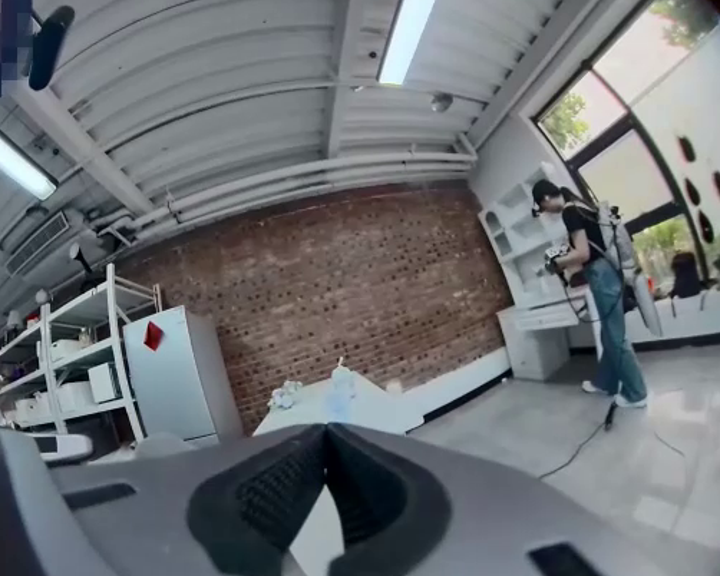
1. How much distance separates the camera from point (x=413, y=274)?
around 226.5 cm
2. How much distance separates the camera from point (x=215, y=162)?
around 168.4 cm
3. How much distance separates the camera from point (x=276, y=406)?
around 110.0 cm
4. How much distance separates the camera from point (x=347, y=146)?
around 222.1 cm
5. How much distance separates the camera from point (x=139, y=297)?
around 130.0 cm
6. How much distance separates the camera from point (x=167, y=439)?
around 74.0 cm
